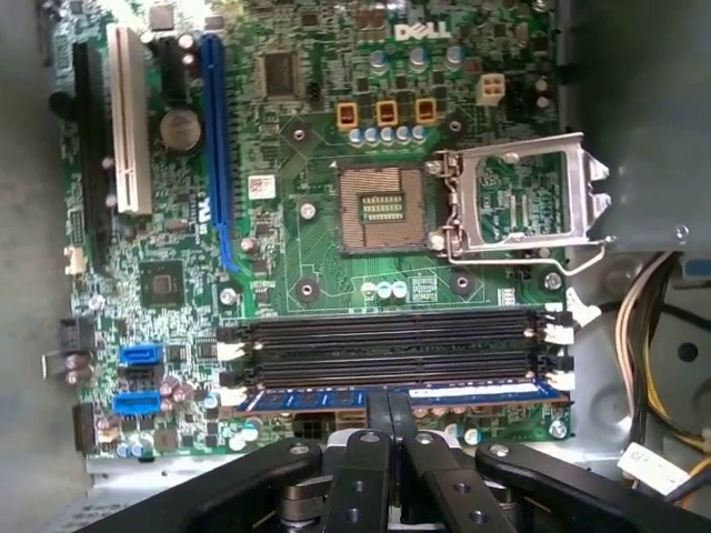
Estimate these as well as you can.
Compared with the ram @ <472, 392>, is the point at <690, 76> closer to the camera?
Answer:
yes
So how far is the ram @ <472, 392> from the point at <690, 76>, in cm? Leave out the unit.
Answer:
13.4
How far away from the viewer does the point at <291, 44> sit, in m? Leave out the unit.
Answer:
0.211
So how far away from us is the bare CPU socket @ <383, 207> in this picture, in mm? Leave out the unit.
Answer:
211
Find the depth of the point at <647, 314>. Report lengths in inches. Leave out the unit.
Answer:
8.1
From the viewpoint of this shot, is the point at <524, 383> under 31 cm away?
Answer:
yes
